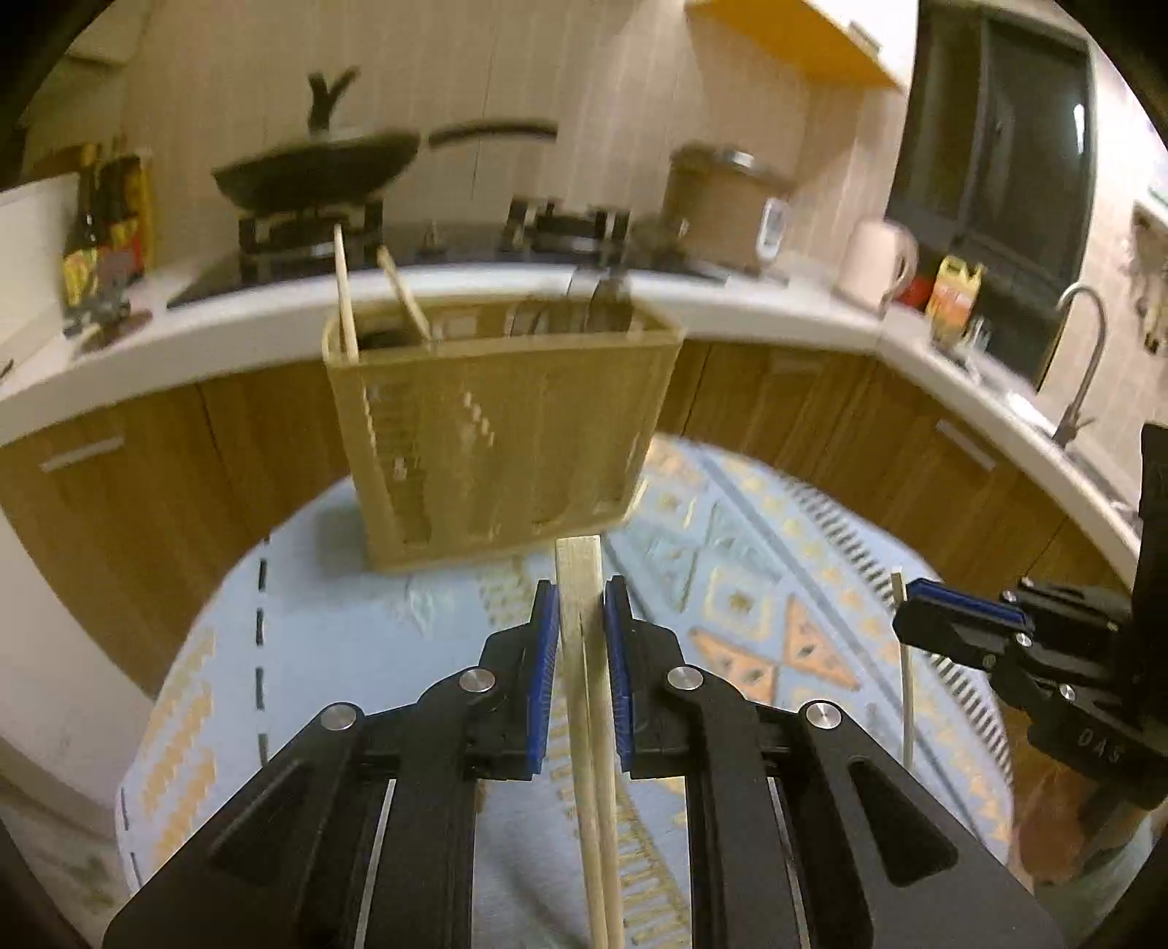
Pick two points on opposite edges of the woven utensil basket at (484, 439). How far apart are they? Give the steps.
Real span ≈ 15.2 cm
Edge pixels: (494, 299), (535, 543)
Span in the image = sqrt((535 - 494)^2 + (543 - 299)^2) = 247 px
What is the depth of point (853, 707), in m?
0.22
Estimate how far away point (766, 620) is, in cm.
26.8
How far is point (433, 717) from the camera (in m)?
0.07
